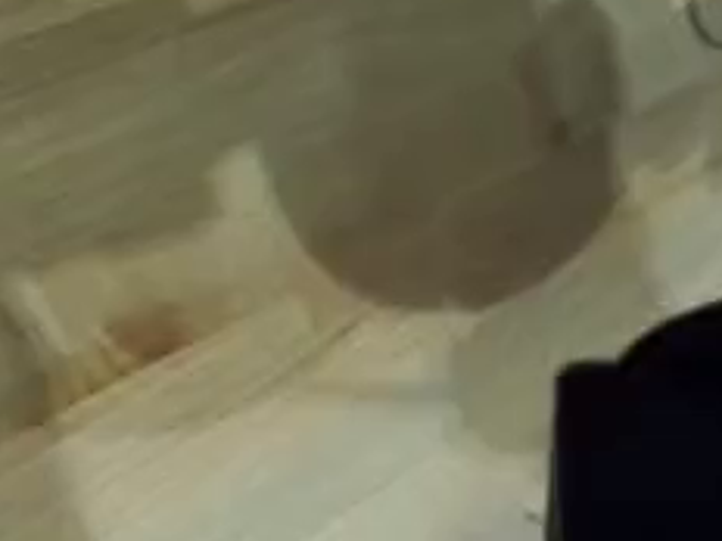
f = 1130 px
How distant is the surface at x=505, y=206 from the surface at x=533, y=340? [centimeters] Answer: 6.2 centimeters.
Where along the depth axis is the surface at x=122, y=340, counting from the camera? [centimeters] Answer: 36.2 centimeters.
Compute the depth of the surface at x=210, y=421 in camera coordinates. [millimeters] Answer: 387 millimeters.
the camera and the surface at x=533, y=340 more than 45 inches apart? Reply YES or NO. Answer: NO.
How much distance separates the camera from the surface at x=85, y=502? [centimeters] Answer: 37.2 centimeters.
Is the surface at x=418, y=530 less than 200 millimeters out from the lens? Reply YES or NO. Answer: NO.
